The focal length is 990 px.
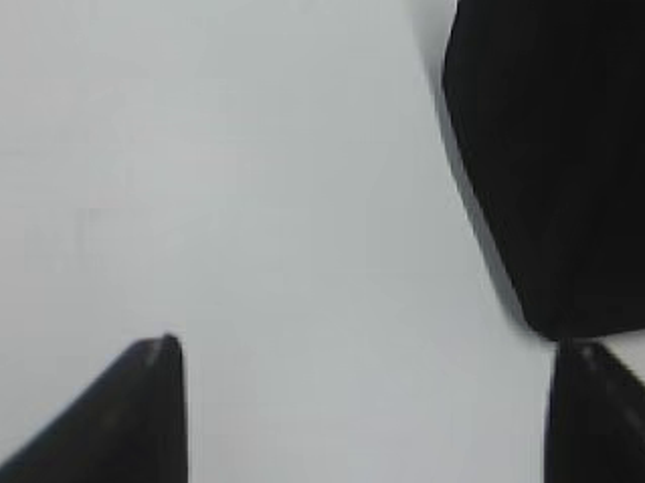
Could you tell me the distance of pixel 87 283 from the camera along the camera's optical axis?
24.4 centimetres

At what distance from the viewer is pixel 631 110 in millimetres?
189

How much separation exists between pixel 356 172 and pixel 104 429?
175 millimetres

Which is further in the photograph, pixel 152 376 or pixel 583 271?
pixel 583 271

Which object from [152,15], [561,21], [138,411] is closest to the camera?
[138,411]

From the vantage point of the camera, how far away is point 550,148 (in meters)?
0.219

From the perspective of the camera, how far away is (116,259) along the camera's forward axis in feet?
0.812

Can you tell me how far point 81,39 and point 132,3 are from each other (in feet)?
0.069

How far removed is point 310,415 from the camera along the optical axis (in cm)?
22.4

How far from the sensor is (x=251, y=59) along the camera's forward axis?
289 mm

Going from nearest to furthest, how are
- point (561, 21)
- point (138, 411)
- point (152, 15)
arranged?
point (138, 411), point (561, 21), point (152, 15)

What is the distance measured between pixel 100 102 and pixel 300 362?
0.099 metres

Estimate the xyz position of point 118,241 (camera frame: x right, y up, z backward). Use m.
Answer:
(-0.051, 0.000, -0.251)

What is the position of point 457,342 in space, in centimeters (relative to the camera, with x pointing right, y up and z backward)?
(3.2, -2.3, -23.5)

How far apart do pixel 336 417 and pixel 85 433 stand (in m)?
0.133

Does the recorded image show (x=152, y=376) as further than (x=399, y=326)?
No

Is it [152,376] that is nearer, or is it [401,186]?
[152,376]

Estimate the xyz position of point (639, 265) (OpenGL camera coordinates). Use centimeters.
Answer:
(6.8, -0.5, -21.5)

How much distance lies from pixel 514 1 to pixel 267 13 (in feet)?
0.303

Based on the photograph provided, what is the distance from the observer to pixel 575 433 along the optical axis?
0.108 m

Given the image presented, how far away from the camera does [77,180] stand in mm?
262

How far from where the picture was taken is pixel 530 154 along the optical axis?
0.746ft

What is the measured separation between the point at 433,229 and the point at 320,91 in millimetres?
57
